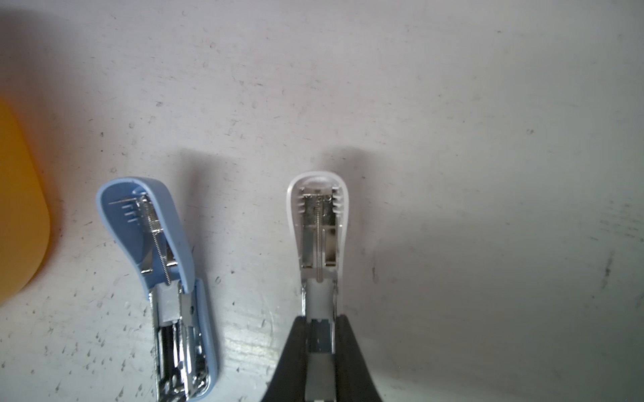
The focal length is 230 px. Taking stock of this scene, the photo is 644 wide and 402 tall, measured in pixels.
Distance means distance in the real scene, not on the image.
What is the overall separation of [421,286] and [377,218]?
0.140ft

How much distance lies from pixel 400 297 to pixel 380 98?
0.366 ft

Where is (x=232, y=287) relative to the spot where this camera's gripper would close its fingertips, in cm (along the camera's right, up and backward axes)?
(-5.0, 0.2, -3.6)

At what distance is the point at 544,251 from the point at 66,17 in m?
0.336

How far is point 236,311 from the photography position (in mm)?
129

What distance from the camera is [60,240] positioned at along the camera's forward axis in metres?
0.137

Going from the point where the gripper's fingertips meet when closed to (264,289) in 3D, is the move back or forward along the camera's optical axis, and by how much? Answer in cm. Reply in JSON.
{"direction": "forward", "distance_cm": 3.5}

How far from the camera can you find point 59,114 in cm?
14.7

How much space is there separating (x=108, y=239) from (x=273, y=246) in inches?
3.98

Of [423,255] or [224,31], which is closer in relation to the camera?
[423,255]

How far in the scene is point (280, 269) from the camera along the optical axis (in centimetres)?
13.1

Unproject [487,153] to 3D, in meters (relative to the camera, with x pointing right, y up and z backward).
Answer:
(0.099, 0.025, -0.134)

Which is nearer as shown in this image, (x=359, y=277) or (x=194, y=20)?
(x=359, y=277)

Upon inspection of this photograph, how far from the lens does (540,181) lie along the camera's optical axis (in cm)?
13.1

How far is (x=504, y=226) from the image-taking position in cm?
12.9

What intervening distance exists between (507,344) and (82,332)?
0.785 ft

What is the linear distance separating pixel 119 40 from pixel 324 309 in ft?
0.684

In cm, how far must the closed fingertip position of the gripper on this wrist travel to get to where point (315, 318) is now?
1.2

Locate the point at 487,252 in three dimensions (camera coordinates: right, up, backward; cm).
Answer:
(9.4, -2.9, -12.7)

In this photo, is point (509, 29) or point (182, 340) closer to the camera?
point (182, 340)

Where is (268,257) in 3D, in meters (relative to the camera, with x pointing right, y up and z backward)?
(-0.031, -0.033, -0.132)

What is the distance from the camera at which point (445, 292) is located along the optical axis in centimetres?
12.6

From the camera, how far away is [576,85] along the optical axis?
5.40 inches

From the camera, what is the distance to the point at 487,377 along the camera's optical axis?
4.72 inches

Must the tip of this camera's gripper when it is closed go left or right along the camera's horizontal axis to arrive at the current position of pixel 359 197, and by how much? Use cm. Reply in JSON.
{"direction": "right", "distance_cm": 2.4}
